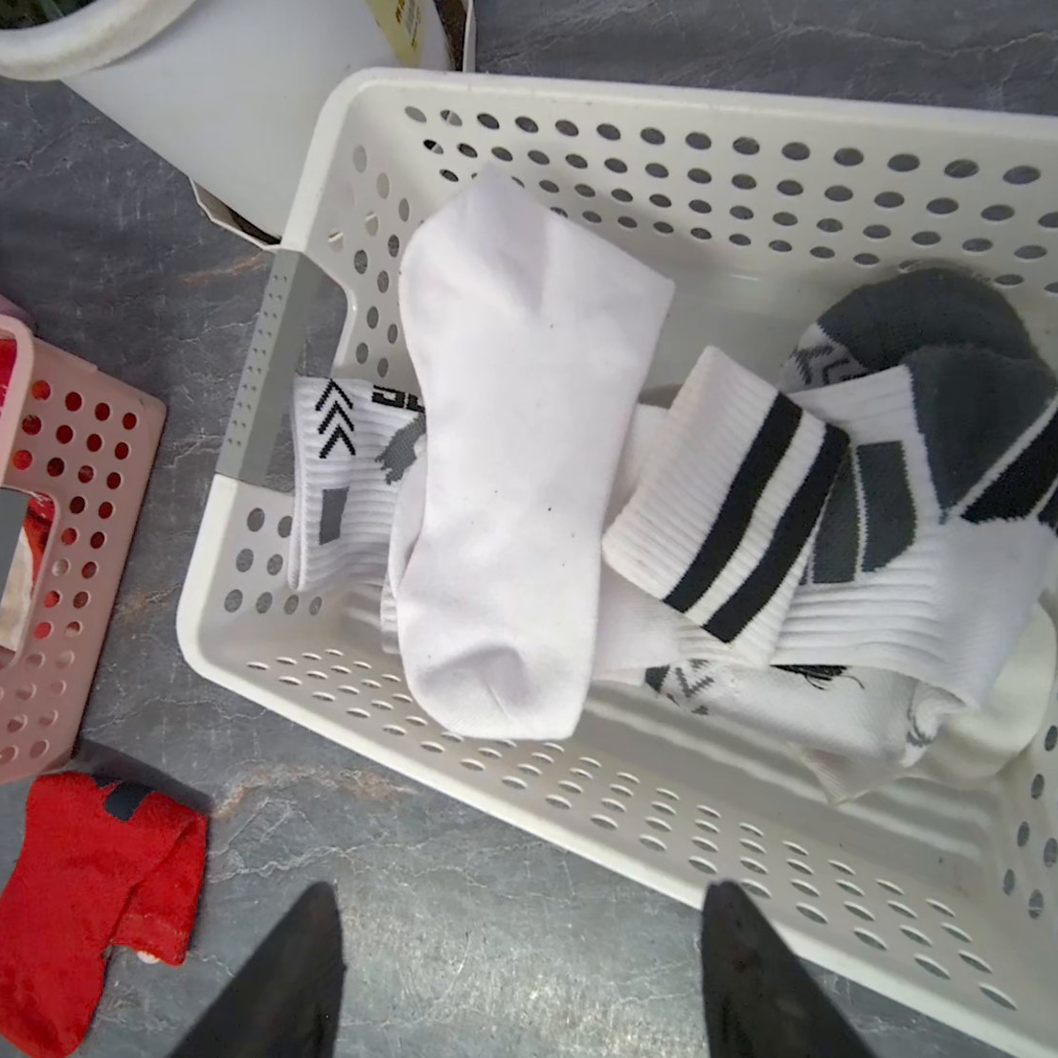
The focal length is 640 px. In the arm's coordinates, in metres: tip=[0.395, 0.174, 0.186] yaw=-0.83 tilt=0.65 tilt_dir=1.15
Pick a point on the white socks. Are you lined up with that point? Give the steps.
White socks: at (519, 447)
Going straight down, the gripper lands at: (641, 755)
Error right in the picture ≈ -0.031 m
Error up in the picture ≈ 0.098 m
Picture right, in the arm's axes = (cos(yaw), sin(yaw)) = (cos(-0.83), sin(-0.83)) = (0.675, -0.738)
Picture up, in the arm's axes = (-sin(yaw), cos(yaw)) = (0.738, 0.675)
Move = error right × picture right + error up × picture up = -0.031 × (0.675, -0.738) + 0.098 × (0.738, 0.675) = (0.051, 0.089) m
New position = tip + move = (0.395, 0.174) + (0.051, 0.089) = (0.446, 0.263) m
Distance to move = √(0.051² + 0.089²) = 0.103 m
Lined up (within 0.02 m)? 0.103 ≥ 0.02, so no
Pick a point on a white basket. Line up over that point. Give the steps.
White basket: at (785, 104)
Going straight down, the gripper lands at: (641, 755)
Error right in the picture ≈ 0.051 m
Error up in the picture ≈ 0.181 m
Picture right, in the arm's axes = (cos(yaw), sin(yaw)) = (cos(-0.83), sin(-0.83)) = (0.675, -0.738)
Picture up, in the arm's axes = (-sin(yaw), cos(yaw)) = (0.738, 0.675)
Move = error right × picture right + error up × picture up = 0.051 × (0.675, -0.738) + 0.181 × (0.738, 0.675) = (0.168, 0.085) m
New position = tip + move = (0.395, 0.174) + (0.168, 0.085) = (0.563, 0.259) m
Distance to move = √(0.168² + 0.085²) = 0.188 m
Already lined up (within 0.02 m)? 0.188 ≥ 0.02, so no
